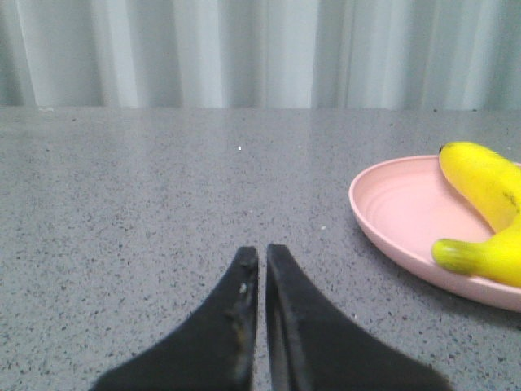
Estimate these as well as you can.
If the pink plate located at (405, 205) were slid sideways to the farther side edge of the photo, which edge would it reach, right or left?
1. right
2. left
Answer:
2.
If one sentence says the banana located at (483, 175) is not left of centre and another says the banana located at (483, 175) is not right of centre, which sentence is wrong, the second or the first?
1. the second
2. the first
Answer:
1.
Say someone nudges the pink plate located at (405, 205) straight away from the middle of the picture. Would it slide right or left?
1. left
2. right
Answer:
2.
